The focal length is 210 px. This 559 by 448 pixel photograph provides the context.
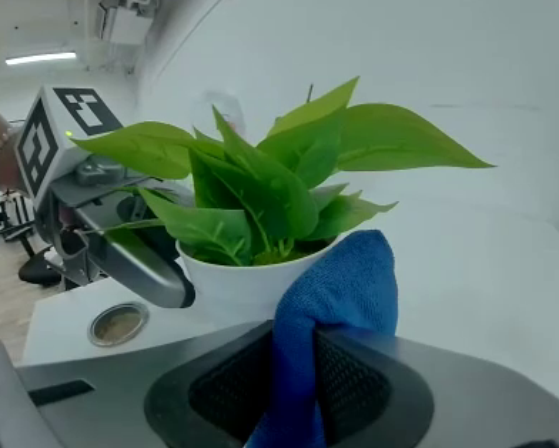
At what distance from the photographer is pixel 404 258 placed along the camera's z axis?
2.333 ft

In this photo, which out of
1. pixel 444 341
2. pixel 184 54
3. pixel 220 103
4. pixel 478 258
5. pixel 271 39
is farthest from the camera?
pixel 184 54

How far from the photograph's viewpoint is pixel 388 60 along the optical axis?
558 millimetres

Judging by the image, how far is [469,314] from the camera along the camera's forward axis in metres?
0.545

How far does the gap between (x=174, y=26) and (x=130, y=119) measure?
111.19 inches

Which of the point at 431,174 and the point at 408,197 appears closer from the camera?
the point at 431,174

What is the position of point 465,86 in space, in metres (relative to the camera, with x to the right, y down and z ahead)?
(0.526, -0.394, 0.417)

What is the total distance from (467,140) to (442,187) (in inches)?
6.40

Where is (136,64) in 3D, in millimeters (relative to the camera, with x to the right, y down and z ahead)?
(-2927, -3063, 3294)

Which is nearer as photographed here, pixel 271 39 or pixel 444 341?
pixel 444 341

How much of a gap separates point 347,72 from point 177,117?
199.6 centimetres

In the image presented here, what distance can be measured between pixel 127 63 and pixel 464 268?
18.003 feet

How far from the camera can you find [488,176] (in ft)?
1.460

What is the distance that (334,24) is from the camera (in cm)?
64.5

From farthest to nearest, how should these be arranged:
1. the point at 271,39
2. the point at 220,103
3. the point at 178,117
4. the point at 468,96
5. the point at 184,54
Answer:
the point at 178,117
the point at 184,54
the point at 220,103
the point at 271,39
the point at 468,96

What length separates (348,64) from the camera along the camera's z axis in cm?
66.7

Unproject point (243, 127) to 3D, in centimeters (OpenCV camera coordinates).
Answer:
(-23.0, -58.2, 124.5)

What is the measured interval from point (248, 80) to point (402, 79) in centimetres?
88.0

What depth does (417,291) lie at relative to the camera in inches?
27.05

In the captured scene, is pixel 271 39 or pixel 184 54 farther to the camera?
pixel 184 54

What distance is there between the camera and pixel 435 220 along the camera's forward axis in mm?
595

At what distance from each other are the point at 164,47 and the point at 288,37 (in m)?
2.339

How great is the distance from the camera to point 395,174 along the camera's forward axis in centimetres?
66.6
